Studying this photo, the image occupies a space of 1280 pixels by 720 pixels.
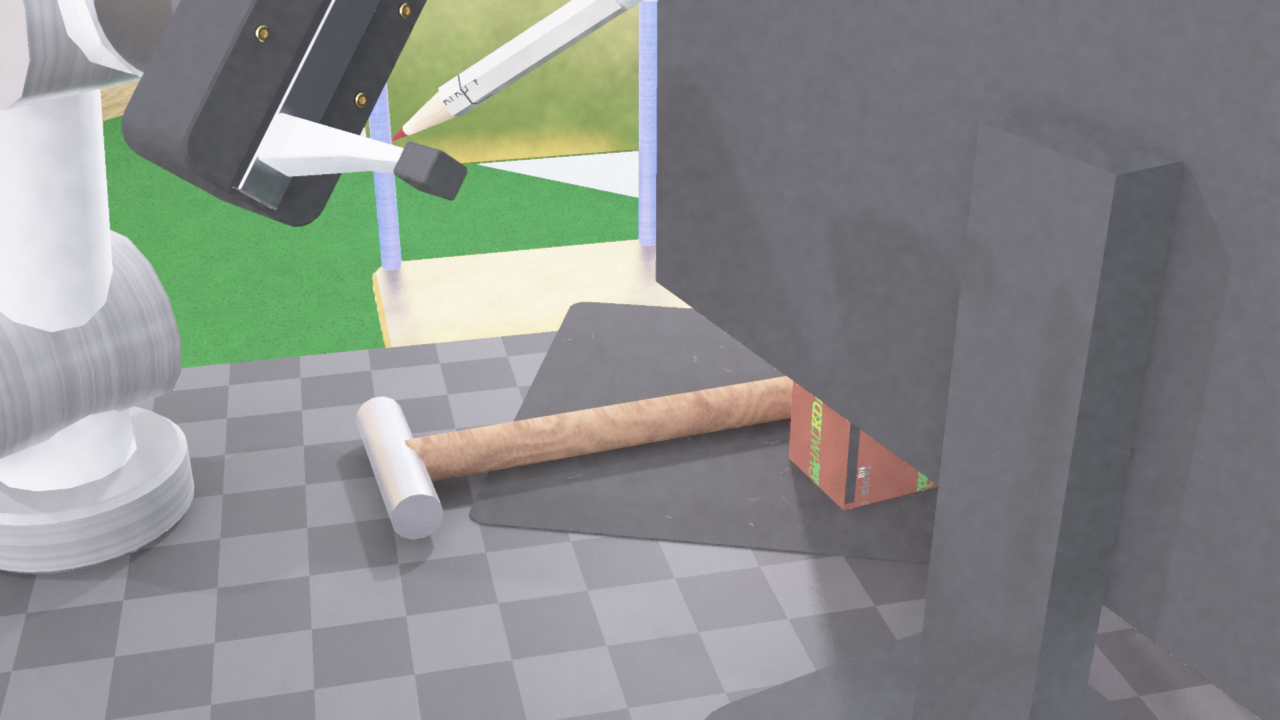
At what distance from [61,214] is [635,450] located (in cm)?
32.9

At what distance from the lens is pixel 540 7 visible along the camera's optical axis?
6.222ft

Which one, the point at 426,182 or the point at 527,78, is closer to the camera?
the point at 426,182

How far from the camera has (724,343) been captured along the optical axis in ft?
3.017

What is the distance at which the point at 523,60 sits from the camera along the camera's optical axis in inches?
15.41

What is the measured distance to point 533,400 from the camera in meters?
0.849

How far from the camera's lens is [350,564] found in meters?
0.697

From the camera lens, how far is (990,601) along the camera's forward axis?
46.2 centimetres

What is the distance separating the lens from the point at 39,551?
0.679 metres

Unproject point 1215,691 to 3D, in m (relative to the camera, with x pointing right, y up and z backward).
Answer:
(0.252, -0.145, -0.611)

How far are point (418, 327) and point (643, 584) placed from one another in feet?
3.898

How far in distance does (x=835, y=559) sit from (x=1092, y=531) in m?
0.275

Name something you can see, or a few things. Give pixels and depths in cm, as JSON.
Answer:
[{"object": "hammer", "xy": [543, 440], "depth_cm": 76.7}]

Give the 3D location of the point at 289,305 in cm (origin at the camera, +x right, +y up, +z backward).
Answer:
(-75.2, 11.7, -299.9)

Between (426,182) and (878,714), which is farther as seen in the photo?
(878,714)

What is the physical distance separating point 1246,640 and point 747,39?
0.981 feet

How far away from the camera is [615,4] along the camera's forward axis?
14.93 inches

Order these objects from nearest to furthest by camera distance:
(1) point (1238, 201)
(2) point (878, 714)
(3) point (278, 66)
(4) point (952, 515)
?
(1) point (1238, 201) < (3) point (278, 66) < (4) point (952, 515) < (2) point (878, 714)
